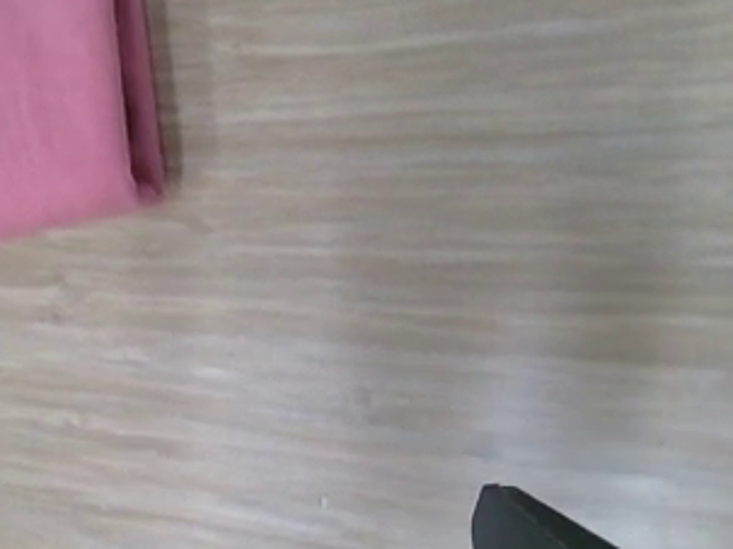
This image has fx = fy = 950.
pixel x=482, y=230 range from camera	0.250 m
3D dist pixel x=618, y=533 to pixel x=722, y=139	0.097 m
pixel x=523, y=504 camera range	0.131 m
measured depth of pixel x=683, y=281	0.235 m
pixel x=668, y=228 distance from viewpoint	0.235 m
